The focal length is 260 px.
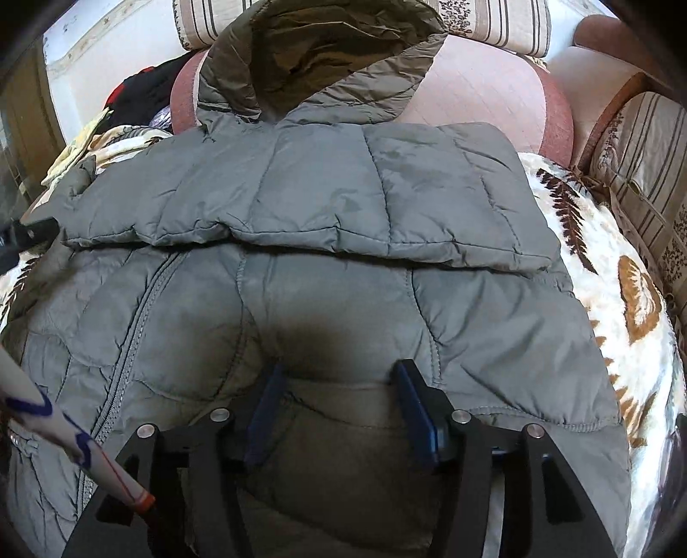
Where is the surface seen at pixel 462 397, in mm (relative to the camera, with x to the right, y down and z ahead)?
(49, 40, 92)

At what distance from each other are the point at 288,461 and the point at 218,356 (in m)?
0.053

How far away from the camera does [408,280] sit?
12.9 cm

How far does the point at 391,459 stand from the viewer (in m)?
0.083

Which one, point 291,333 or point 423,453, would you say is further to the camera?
point 291,333

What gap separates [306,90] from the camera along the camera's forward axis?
10.92 inches

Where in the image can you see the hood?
(318,56)

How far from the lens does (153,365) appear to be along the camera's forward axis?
98 mm

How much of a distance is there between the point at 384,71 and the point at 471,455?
1.185 ft

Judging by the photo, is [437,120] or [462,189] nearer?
[462,189]

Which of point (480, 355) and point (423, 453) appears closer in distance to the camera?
point (423, 453)

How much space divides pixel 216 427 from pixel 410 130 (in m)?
0.240

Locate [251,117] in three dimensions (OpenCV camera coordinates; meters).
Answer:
(-0.115, -0.235, 0.275)

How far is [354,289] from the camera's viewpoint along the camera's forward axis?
4.82 inches

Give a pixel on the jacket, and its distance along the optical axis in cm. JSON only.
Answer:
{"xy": [322, 301], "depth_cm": 11.8}

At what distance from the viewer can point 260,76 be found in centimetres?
23.3

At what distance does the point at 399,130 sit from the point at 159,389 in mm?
247

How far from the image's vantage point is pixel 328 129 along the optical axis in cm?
19.9

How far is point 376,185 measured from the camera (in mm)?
142
